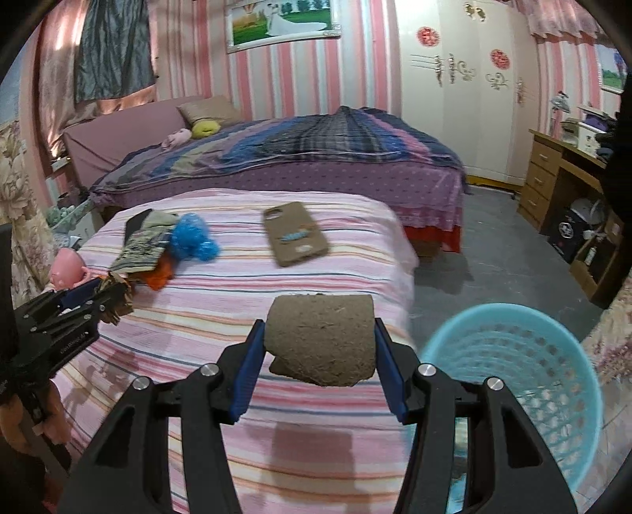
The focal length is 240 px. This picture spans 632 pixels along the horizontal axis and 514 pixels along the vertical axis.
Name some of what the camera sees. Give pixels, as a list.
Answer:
- light-blue mesh basket [553,356]

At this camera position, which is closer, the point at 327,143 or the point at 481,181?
the point at 327,143

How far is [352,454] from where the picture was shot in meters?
0.129

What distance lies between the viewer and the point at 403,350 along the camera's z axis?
8.8 centimetres

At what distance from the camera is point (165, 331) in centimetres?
22.9

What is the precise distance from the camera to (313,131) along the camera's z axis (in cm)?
109.4

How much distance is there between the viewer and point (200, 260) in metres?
0.332

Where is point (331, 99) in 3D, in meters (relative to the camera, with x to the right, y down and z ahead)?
(0.161, -1.776, 2.281)

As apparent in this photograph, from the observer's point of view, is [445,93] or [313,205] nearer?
[313,205]

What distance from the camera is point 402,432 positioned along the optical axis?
0.141 m

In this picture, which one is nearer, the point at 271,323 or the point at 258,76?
the point at 271,323

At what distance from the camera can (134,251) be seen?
280 millimetres

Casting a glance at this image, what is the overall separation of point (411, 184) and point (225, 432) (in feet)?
2.907

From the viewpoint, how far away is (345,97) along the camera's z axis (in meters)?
2.246

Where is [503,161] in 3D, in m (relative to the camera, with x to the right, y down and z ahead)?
(1.856, -0.973, 1.751)

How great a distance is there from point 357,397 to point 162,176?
1227mm

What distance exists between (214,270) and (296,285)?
0.122 m

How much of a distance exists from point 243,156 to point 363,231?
0.766 meters
